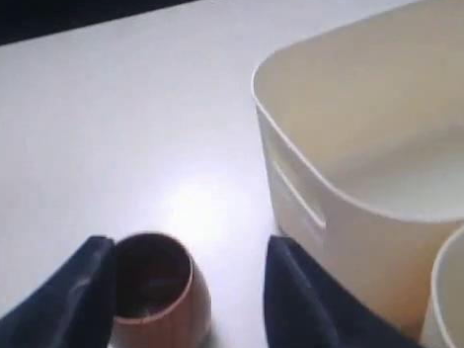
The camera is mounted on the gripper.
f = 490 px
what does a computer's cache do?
it keeps recently or often used data close at hand so it can be reached faster.
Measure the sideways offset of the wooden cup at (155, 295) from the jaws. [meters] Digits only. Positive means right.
-0.025
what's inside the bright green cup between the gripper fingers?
the cup is reddish-brown, not green
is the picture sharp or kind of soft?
it's kind of soft and blurry, especially around the dark gripper fingers.
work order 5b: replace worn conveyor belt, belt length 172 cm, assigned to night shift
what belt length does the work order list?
the work order lists a belt length of 172 cm.
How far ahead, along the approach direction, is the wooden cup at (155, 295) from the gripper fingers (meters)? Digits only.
0.194
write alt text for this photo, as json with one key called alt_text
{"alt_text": "a reddish-brown cup and a cream-colored bin on a pale tabletop, with dark gripper fingers at the bottom"}
